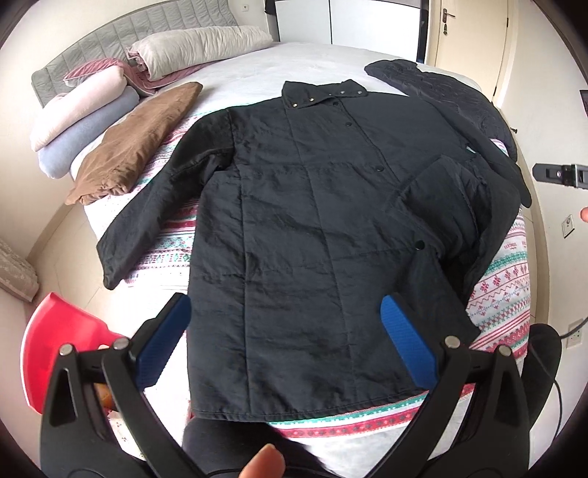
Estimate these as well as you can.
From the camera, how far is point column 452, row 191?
236 millimetres.
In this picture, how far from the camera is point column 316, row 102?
505 millimetres.
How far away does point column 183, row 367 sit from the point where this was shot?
230 millimetres.
